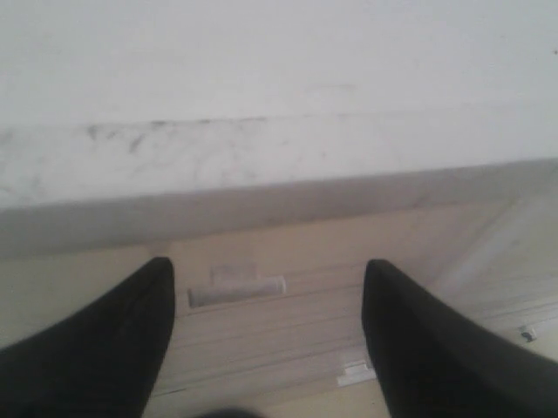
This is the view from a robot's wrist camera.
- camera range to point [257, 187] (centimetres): 8.3
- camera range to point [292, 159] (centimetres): 8.7
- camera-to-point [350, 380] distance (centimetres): 28.0
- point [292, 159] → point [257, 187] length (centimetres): 1.0
